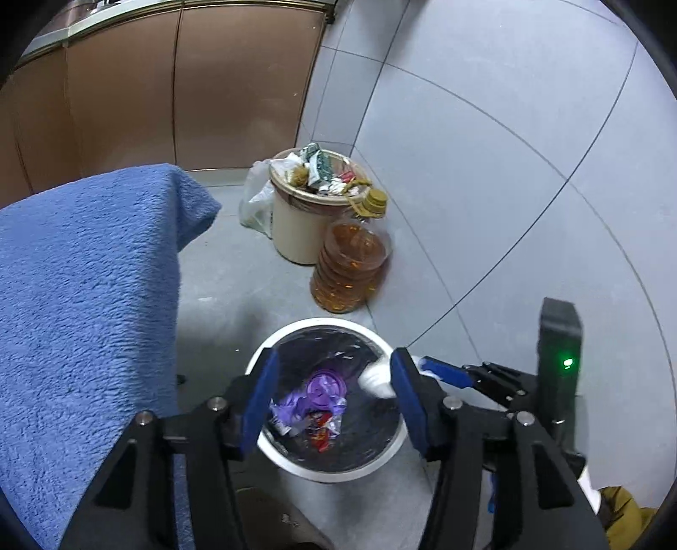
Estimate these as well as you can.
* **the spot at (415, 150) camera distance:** 0.494 meters
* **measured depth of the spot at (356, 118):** 0.668 meters
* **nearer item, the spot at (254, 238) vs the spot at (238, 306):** the spot at (238, 306)
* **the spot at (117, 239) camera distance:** 0.159 meters
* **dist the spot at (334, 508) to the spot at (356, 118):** 1.037 meters
